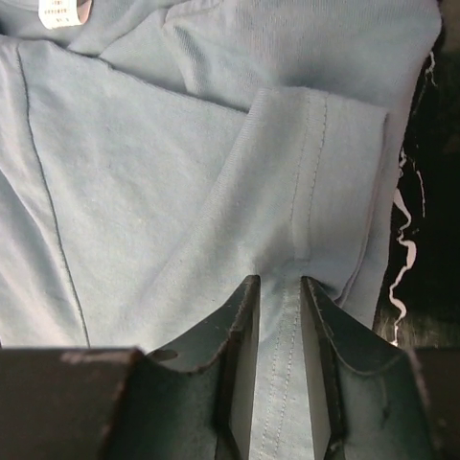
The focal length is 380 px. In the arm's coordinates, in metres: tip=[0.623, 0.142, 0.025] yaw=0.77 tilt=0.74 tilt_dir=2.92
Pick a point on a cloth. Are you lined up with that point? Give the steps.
Cloth: at (172, 150)
Where the gripper would land if lowered straight down: (282, 280)
Error right in the picture ≈ -0.061 m
Error up in the picture ≈ 0.049 m
Picture right, in the arm's axes = (cos(yaw), sin(yaw)) = (cos(0.77), sin(0.77)) = (0.718, 0.696)
Picture up, in the arm's axes = (-sin(yaw), cos(yaw)) = (-0.696, 0.718)
Move = error right * picture right + error up * picture up = -0.061 * (0.718, 0.696) + 0.049 * (-0.696, 0.718) = (-0.078, -0.007) m
Goal = tip + move = (0.623, 0.142) + (-0.078, -0.007) = (0.545, 0.135) m
Length of the move = sqrt((-0.078)^2 + (-0.007)^2) = 0.078 m
Lined up (within 0.02 m)? 0.078 >= 0.02, so no
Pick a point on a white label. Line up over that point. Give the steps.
White label: at (57, 13)
Where the gripper would land if lowered straight down: (282, 280)
Error right in the picture ≈ -0.126 m
Error up in the picture ≈ 0.115 m
Picture right, in the arm's axes = (cos(yaw), sin(yaw)) = (cos(0.77), sin(0.77)) = (0.718, 0.696)
Picture up, in the arm's axes = (-sin(yaw), cos(yaw)) = (-0.696, 0.718)
Move = error right * picture right + error up * picture up = -0.126 * (0.718, 0.696) + 0.115 * (-0.696, 0.718) = (-0.171, -0.005) m
Goal = tip + move = (0.623, 0.142) + (-0.171, -0.005) = (0.452, 0.137) m
Length of the move = sqrt((-0.171)^2 + (-0.005)^2) = 0.171 m
Lined up before the move (within 0.02 m)? 0.171 >= 0.02, so no
